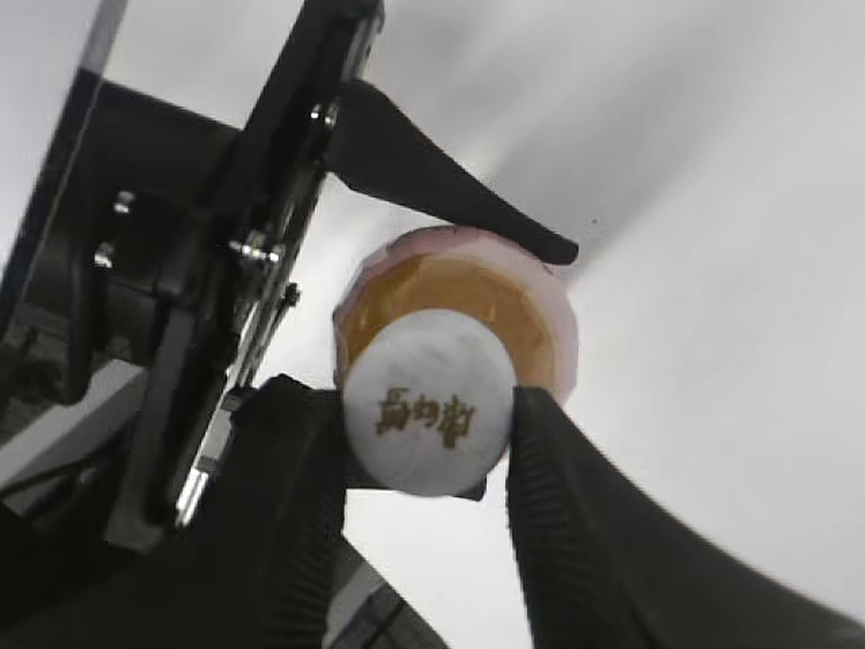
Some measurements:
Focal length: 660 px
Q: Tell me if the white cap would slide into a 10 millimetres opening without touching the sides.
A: No
